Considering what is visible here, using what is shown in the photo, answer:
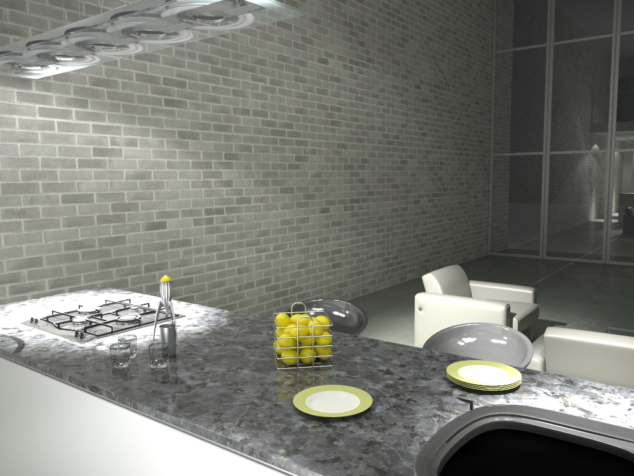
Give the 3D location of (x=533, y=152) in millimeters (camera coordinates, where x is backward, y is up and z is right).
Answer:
(-10444, 1631, 4116)

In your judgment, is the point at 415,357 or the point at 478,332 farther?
the point at 478,332

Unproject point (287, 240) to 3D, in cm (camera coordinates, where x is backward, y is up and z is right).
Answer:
(-610, -3, -33)

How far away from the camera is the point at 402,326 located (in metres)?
5.91

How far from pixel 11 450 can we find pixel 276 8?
1.86 m

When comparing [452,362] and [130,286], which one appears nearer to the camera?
[452,362]

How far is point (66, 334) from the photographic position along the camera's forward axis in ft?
7.14

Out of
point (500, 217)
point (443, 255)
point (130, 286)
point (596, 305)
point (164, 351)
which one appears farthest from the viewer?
point (500, 217)

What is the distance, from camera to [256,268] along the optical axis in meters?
5.72

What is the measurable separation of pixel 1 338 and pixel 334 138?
197 inches

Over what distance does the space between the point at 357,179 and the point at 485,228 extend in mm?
4838

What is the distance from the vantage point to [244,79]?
5.43 m

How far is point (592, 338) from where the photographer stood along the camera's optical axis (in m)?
3.06

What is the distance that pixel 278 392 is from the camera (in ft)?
5.23

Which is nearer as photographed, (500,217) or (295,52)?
(295,52)

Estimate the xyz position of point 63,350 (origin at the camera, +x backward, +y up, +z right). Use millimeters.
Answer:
(-2012, -412, -929)

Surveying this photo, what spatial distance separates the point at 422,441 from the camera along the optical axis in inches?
50.8

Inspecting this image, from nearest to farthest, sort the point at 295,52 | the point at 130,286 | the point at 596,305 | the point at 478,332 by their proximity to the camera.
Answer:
the point at 478,332
the point at 130,286
the point at 295,52
the point at 596,305

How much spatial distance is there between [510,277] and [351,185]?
132 inches

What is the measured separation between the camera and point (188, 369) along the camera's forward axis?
1.80 metres

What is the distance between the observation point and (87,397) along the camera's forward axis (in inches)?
66.9

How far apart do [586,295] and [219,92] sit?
544 centimetres

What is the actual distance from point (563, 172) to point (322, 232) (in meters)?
5.84
